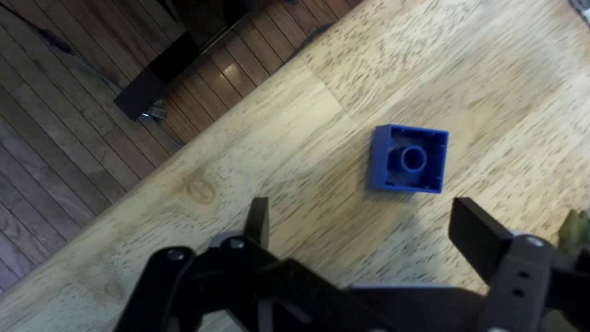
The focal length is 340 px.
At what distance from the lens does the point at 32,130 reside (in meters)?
1.025

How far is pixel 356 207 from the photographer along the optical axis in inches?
7.35

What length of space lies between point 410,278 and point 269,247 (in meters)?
0.083

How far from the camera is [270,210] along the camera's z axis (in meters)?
0.182

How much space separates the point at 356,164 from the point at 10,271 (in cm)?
132.6

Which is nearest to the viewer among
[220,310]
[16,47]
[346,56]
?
[220,310]

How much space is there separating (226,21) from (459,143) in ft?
2.753

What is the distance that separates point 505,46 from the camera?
0.619ft

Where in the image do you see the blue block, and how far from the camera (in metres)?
(409, 159), 0.170 metres

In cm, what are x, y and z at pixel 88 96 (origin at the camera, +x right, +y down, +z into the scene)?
(-63.5, -21.9, 103.0)

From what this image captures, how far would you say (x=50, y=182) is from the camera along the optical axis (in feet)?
3.445

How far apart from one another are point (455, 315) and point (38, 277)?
0.196 metres

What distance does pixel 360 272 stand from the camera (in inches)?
7.45

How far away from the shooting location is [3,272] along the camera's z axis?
1.064 m

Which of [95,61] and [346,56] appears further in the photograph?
[95,61]

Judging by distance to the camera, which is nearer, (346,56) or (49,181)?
(346,56)

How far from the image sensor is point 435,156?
168mm

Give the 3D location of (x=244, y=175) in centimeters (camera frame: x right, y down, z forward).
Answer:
(-2.8, 0.4, 17.9)

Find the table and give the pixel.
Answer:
[317,143]
